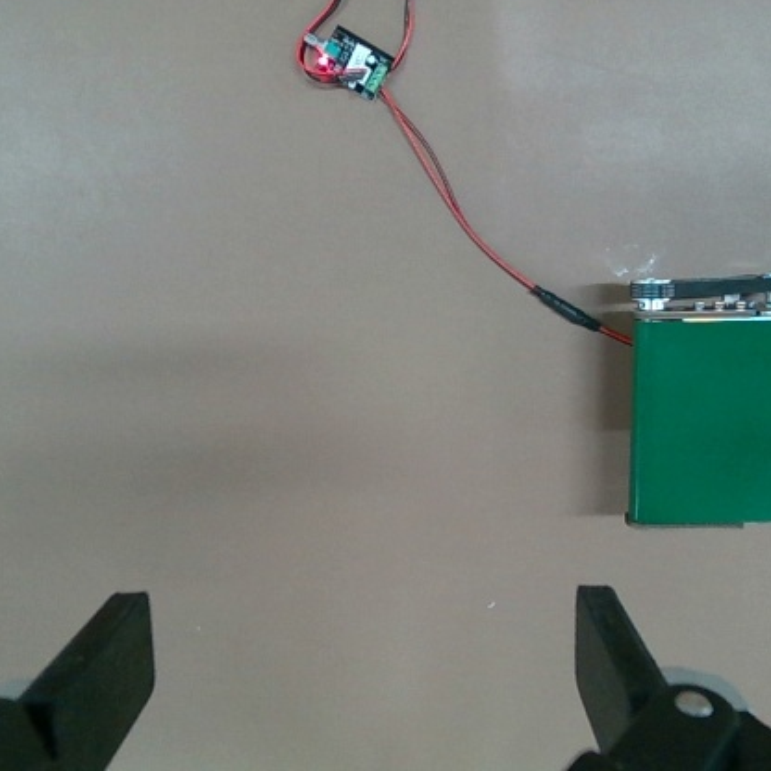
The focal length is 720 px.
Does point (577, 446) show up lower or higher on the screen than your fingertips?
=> higher
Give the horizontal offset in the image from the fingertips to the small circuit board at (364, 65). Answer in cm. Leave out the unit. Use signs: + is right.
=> -2.7
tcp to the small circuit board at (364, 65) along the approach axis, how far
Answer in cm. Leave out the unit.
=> 38.2
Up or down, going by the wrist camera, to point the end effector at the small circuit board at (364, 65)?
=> up
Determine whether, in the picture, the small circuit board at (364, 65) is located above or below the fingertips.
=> above
